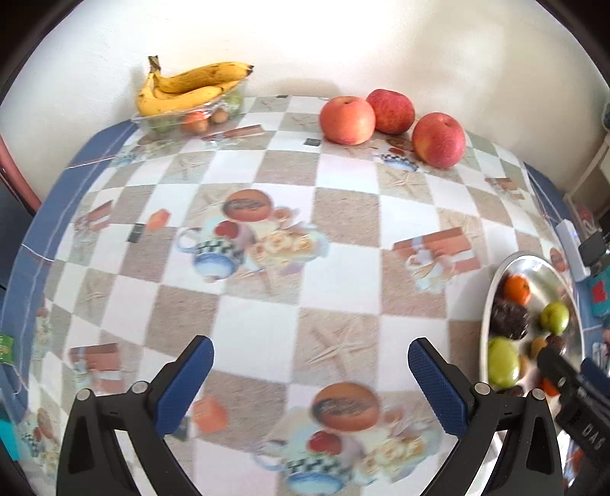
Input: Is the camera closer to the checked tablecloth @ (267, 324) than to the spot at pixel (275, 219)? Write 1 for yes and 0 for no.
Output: 1
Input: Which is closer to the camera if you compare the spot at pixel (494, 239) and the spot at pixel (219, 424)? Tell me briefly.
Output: That would be the spot at pixel (219, 424).
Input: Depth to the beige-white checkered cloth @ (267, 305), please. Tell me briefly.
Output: 17.8 centimetres from the camera.
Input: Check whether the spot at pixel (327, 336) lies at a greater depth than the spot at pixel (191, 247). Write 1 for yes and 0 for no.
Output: 0
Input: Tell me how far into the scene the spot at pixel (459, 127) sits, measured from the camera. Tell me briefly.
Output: Around 21.4 centimetres.
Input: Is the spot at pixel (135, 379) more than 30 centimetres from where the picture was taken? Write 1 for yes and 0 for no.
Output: 0
